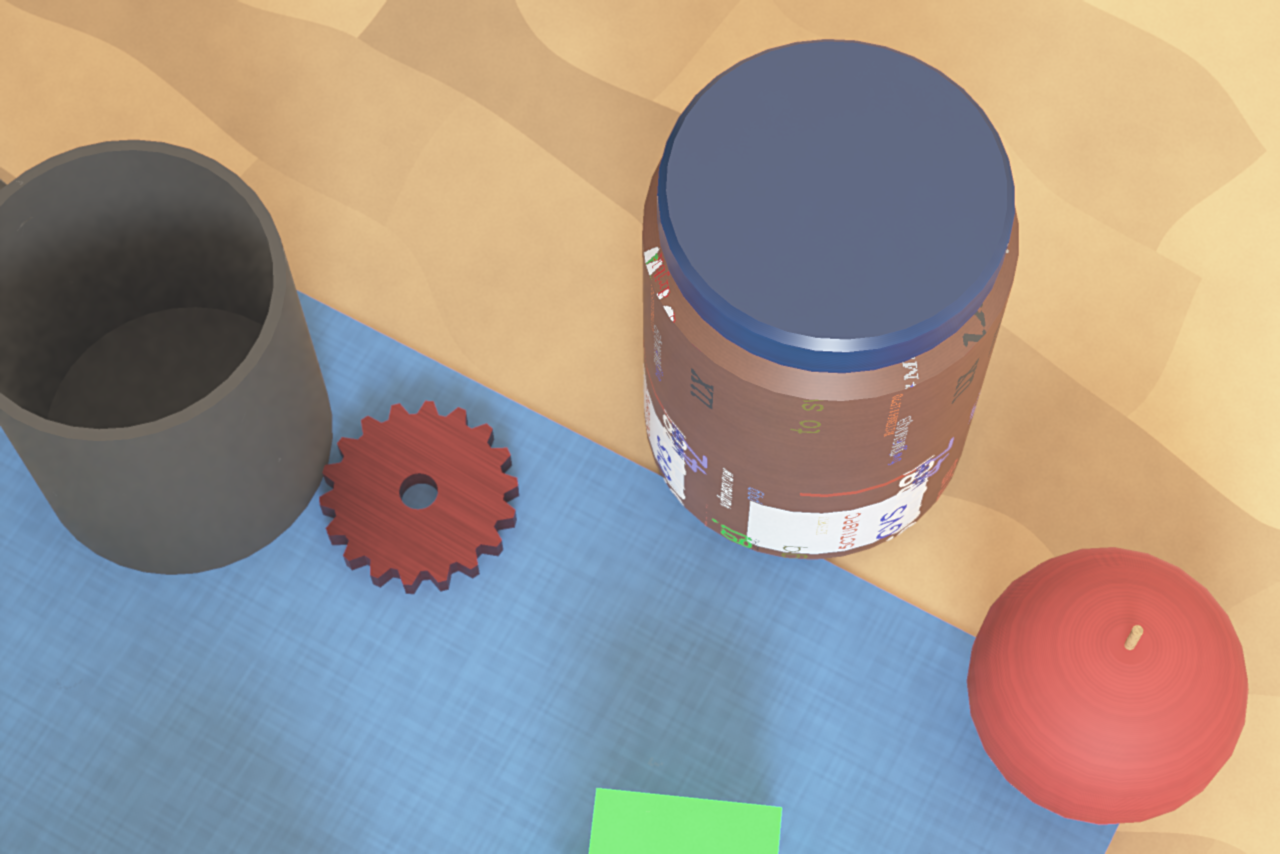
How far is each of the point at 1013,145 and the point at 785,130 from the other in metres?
0.164

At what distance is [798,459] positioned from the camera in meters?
0.560

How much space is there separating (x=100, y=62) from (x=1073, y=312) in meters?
0.290

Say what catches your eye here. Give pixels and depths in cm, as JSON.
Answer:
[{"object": "jar", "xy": [822, 294], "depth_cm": 51.6}]

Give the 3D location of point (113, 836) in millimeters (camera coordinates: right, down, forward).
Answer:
(-133, 103, 597)

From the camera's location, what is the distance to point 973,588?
624mm

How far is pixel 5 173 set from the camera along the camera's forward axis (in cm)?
67.7

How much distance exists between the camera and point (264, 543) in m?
0.627

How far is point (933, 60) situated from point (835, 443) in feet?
0.600

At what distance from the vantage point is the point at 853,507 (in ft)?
1.932

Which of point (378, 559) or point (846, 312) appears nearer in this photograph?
point (846, 312)

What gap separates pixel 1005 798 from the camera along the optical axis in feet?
1.968

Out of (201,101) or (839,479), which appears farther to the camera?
(201,101)

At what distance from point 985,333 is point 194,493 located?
0.197 metres

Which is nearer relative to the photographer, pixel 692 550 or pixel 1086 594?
pixel 1086 594

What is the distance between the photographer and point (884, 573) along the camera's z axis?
62.6cm

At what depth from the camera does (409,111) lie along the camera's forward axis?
0.684 metres

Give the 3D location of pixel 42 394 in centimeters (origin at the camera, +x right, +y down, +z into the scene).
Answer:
(-16.0, -0.9, 63.3)
